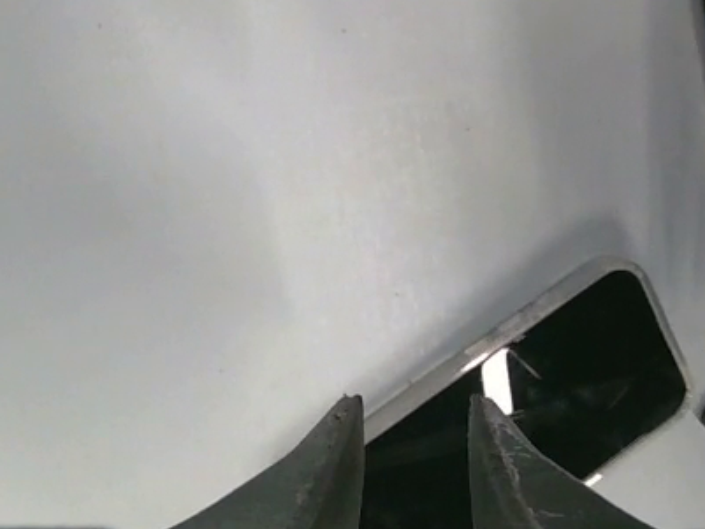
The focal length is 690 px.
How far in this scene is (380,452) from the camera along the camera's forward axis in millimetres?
228

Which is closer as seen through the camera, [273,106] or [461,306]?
[273,106]

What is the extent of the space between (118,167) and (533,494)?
0.513ft

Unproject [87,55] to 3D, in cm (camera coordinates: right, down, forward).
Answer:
(-7.0, -5.5, 19.3)

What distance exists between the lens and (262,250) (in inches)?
8.43

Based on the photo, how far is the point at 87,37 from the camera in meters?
0.193

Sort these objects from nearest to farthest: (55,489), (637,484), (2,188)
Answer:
(2,188) → (55,489) → (637,484)

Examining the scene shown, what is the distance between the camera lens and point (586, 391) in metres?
0.240

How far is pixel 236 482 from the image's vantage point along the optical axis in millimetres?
228

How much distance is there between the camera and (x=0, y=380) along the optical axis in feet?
0.675

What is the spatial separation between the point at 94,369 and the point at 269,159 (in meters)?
0.083

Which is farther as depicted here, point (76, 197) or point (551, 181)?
point (551, 181)

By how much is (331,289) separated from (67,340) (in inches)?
3.12

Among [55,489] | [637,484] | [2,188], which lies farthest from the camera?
[637,484]

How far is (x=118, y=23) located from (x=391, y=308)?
0.113 meters

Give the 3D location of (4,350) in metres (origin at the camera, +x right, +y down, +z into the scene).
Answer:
(-0.100, 0.025, 0.204)

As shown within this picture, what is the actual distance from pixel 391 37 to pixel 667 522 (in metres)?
0.228

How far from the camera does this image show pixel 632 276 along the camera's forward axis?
0.236 metres

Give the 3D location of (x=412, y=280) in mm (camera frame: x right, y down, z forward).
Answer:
(20, 5, 226)

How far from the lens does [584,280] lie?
23.5cm

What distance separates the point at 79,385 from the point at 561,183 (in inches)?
6.58

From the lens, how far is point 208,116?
0.203 m

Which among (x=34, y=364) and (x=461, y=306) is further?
(x=461, y=306)
